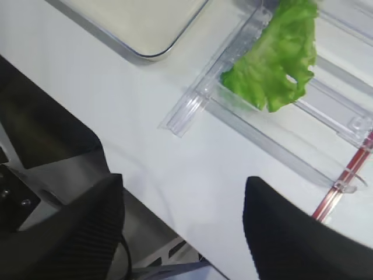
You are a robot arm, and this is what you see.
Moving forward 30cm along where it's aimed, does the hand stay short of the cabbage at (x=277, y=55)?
No
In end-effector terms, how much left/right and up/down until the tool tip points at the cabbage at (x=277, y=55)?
Right: 7.6cm, up: 3.9cm
